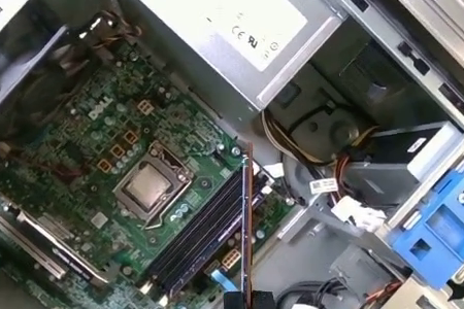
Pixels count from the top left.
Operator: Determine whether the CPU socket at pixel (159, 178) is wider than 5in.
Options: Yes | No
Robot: No
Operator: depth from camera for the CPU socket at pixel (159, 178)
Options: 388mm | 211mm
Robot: 388mm
